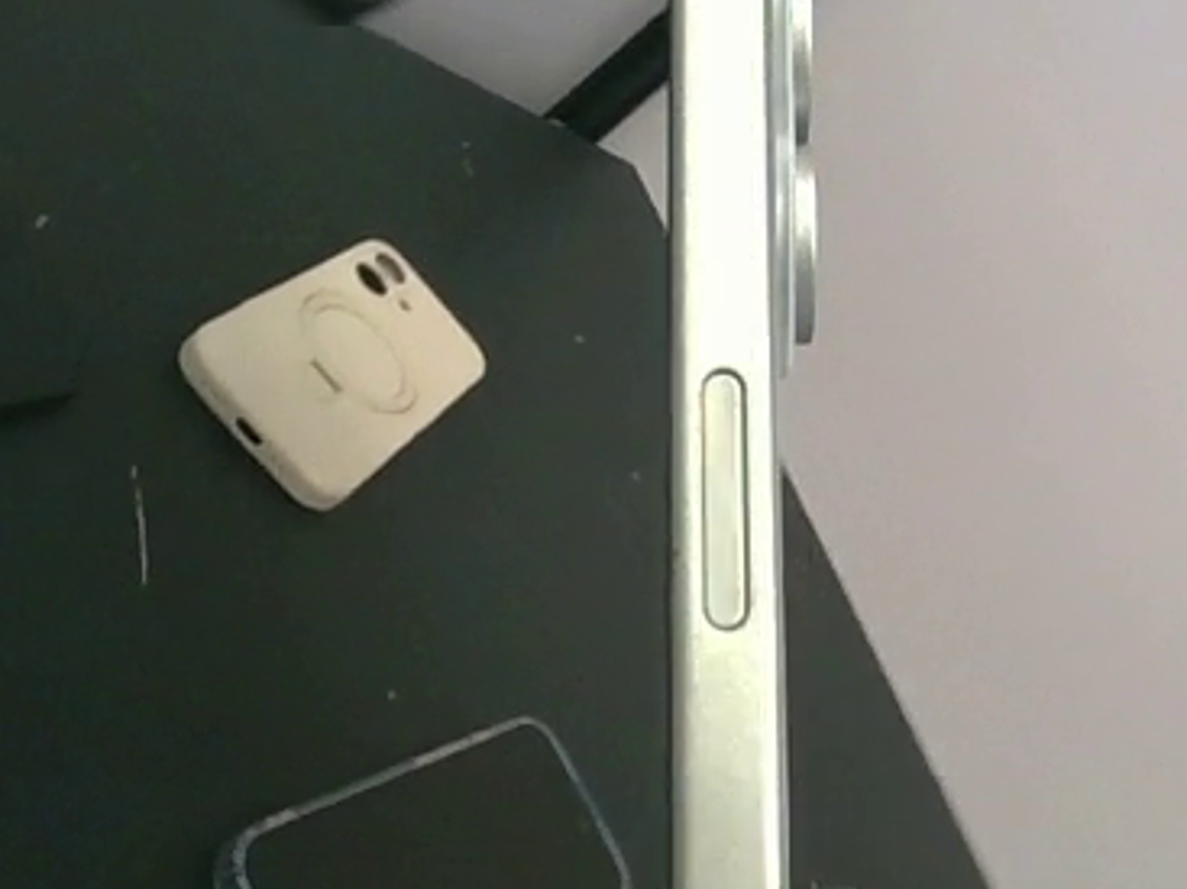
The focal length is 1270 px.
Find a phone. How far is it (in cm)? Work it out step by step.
Position in the image: (328, 370)
Endpoints: (270, 291), (404, 445)
Size in pixels = sqrt((404 - 270)^2 + (445 - 291)^2) = 204 px
Actual size: about 7.5 cm
Distance from the camera = focal length * actual size / size in pixels = 1270 * 7.5 / 204 = 46.7 cm
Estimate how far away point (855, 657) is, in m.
0.742
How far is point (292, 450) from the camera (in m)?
0.433
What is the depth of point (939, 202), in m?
0.768
